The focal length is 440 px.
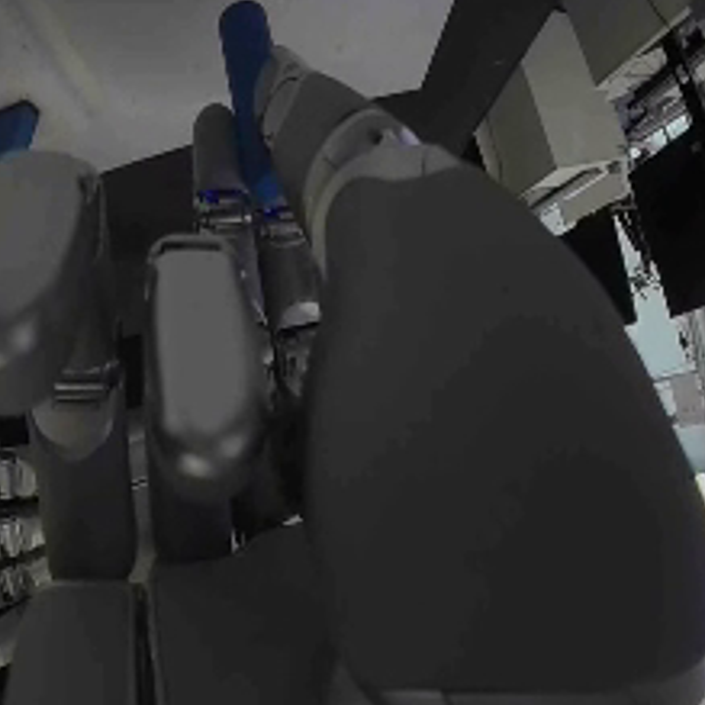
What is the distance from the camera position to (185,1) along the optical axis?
0.12 metres

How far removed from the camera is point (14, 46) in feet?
0.35

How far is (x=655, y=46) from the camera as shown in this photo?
71.3 cm

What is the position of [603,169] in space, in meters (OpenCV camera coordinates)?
(0.951, -0.526, 1.396)

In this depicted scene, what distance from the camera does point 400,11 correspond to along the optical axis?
0.17 m

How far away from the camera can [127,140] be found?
0.19 meters

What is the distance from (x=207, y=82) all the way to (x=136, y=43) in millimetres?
41

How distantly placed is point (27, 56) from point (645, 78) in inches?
48.93

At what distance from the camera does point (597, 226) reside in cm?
135.0

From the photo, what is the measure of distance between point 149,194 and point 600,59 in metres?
1.02

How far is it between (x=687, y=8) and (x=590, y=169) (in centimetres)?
81.8

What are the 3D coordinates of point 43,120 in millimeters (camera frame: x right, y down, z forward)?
(-135, -74, 148)

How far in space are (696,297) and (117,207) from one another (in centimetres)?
116.4

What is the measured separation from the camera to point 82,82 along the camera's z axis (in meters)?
0.14

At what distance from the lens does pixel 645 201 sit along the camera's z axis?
0.95m

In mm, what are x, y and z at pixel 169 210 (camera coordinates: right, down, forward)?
(-133, -79, 289)

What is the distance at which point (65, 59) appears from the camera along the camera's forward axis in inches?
4.95
